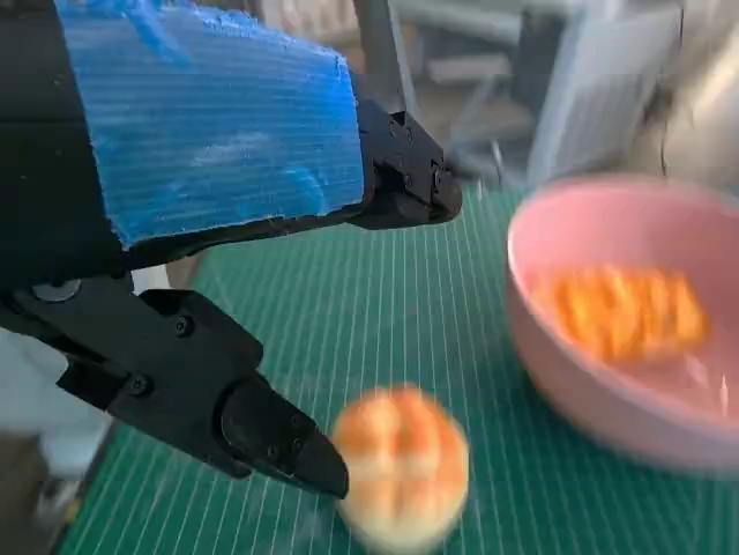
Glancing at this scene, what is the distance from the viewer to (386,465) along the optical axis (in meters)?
0.201

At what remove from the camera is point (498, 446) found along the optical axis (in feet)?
0.869

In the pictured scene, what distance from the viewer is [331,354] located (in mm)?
312

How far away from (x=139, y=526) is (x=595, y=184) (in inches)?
13.57

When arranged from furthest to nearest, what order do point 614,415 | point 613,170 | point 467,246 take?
point 613,170 > point 467,246 > point 614,415

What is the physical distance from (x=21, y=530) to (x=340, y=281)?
242 mm

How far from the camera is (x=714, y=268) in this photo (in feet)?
0.996

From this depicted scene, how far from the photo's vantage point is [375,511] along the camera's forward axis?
19.5 centimetres

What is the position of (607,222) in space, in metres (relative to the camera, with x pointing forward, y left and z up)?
(0.318, -0.169, 0.041)

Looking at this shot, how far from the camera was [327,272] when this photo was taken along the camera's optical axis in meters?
0.377

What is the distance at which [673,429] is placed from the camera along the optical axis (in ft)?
0.603

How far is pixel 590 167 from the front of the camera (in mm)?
1710

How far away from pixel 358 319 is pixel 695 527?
22.8cm

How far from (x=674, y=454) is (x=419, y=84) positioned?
1.247 m

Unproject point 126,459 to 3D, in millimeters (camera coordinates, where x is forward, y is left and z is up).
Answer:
(254, 136, -101)

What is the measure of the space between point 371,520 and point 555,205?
226 millimetres

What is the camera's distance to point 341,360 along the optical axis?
309 millimetres

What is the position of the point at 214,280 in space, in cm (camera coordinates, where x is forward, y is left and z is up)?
(36.7, 12.4, 0.0)

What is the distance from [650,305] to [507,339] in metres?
0.093

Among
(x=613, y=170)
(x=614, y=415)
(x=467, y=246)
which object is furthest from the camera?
(x=613, y=170)

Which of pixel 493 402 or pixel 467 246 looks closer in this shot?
pixel 493 402

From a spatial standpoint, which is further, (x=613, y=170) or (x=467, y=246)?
(x=613, y=170)

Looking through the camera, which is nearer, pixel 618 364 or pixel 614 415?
pixel 614 415
